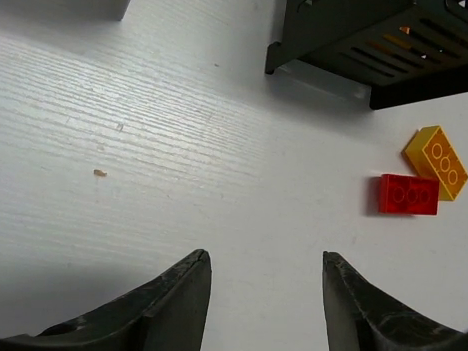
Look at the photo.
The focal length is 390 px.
### how far till the fingertips are even with the black container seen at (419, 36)
(1) 13 cm
(2) 23 cm
(1)

### How far laterally do the gripper fingers have to travel to be aligned with the black container?
(1) left by 8 cm
(2) right by 8 cm
(2)

